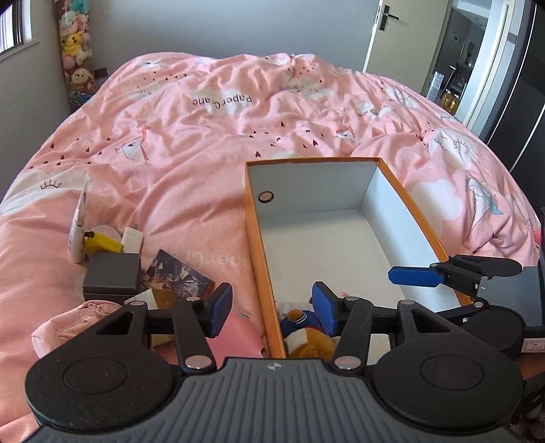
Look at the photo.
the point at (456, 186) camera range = 0.363 m.
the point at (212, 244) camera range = 0.360 m.
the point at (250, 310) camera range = 0.313 m.
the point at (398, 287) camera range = 0.354 m.
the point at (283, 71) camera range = 0.756 m.
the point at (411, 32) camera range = 1.507 m.
